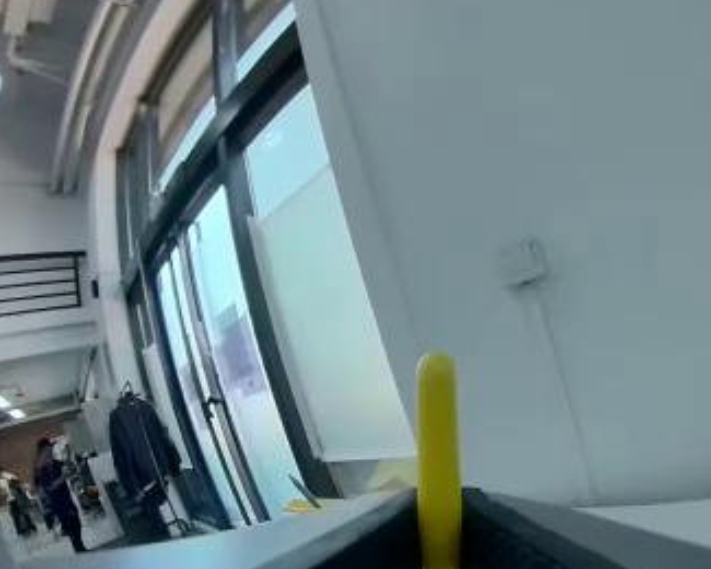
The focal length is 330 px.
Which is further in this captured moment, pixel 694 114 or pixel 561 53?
pixel 561 53

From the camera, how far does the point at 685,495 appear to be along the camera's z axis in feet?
1.00

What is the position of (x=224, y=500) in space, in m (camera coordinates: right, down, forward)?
(-1.123, 1.638, 2.316)

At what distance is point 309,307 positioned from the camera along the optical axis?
144.9 centimetres

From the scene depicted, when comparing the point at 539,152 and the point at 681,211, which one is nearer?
the point at 681,211

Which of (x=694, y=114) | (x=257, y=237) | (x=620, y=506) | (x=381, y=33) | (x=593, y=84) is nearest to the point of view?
(x=694, y=114)

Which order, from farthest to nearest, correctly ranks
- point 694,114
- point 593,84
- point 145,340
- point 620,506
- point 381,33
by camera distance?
point 145,340 > point 381,33 > point 593,84 > point 620,506 > point 694,114

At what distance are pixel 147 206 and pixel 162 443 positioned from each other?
186.8 centimetres

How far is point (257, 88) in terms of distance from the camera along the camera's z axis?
154.9cm

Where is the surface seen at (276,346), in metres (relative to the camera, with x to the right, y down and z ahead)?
(-0.392, 0.298, 1.637)

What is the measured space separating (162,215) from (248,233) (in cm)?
105.3

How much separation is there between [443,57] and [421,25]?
131 mm

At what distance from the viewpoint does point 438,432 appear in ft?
0.29

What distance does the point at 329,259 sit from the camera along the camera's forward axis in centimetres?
134.9

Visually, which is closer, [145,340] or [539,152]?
[539,152]

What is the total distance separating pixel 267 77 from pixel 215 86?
2.057 ft

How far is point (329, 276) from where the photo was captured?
1.35 meters

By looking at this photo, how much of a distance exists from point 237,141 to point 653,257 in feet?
6.38

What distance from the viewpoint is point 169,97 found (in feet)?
8.76

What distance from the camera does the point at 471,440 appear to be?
621 millimetres

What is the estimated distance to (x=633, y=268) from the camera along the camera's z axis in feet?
1.34

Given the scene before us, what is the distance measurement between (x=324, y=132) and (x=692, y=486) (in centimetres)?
114.3

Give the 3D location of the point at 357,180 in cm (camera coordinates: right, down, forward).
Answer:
(0.0, -25.4, 81.2)
